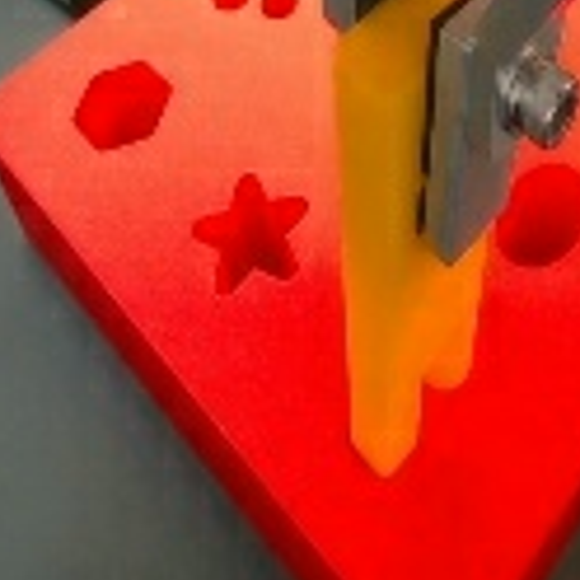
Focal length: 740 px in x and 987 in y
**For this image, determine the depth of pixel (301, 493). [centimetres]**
~20 centimetres

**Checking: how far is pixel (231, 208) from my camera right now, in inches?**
~10 inches

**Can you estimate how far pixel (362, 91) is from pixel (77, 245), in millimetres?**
~151 millimetres

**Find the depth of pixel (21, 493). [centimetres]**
~27 centimetres

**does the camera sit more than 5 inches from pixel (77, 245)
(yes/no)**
yes

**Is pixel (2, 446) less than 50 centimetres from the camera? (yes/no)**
yes

